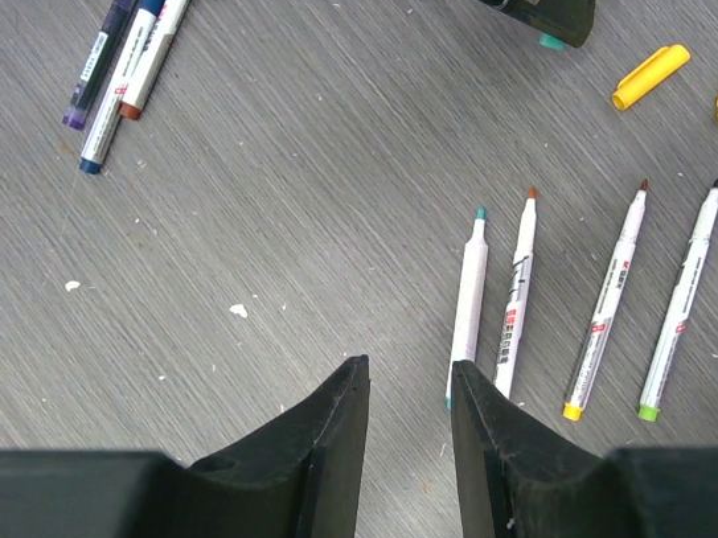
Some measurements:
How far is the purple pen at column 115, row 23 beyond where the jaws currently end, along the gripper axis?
0.239 metres

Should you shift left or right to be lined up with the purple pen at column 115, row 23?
Left

